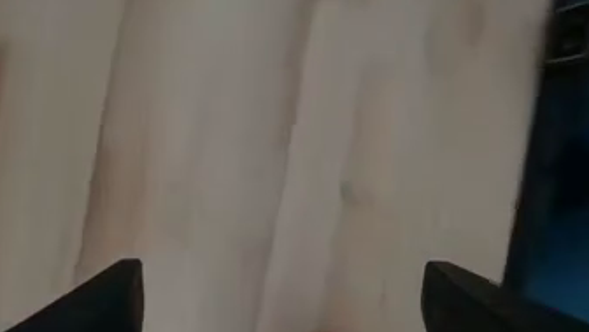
### how far is the point at [354, 4] from the point at [411, 308] in real life
Answer in centimeters. Round it. Spell it out.
Twenty-four centimetres

### Estimate the real-world distance between the point at [491, 81] and the point at [276, 146]. Answer in centimeters. Round it. Spell it out.
Nineteen centimetres

### How far is the point at [235, 202] to the point at [560, 116]? Answer in centimeters. Round it. Spell it out.
Twenty-seven centimetres

### At what distance from the camera does the point at [354, 4] appear? Answer in centimeters. Round it. Spell it out.
Forty-four centimetres

### What depth does the camera see the point at [560, 116] at? Answer in centimeters. Round it. Spell it out.
Forty-eight centimetres

### Depth reading at the point at [276, 146]? Answer in centimeters. Round it. Spell it out.
Forty-two centimetres

### Quick one: depth of the point at [411, 308]? Answer in centimeters. Round it. Spell it out.
Forty-five centimetres

